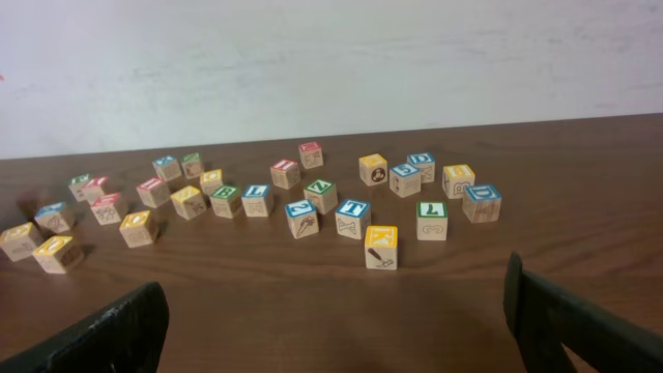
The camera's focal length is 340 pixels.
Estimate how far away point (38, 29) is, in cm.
57.5
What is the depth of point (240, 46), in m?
0.557
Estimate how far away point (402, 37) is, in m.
0.526
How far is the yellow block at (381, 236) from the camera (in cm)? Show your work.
True size ≈ 2.9 cm
Opposite edges: (366, 236), (397, 236)
Size in the image = 397 − 366 = 31 px
Distance = focal length × true size / size in the image = 340 × 2.9 / 31 = 31.8 cm
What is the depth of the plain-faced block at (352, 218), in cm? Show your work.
True size ≈ 4.1 cm
Opposite edges: (349, 236), (356, 200)
Size in the image = √((356 − 349)² + (236 − 200)²) = 37 px
Distance = focal length × true size / size in the image = 340 × 4.1 / 37 = 37.7 cm
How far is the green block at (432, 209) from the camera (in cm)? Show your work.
True size ≈ 2.8 cm
Opposite edges: (418, 209), (445, 209)
Size in the image = 445 − 418 = 27 px
Distance = focal length × true size / size in the image = 340 × 2.8 / 27 = 35.3 cm
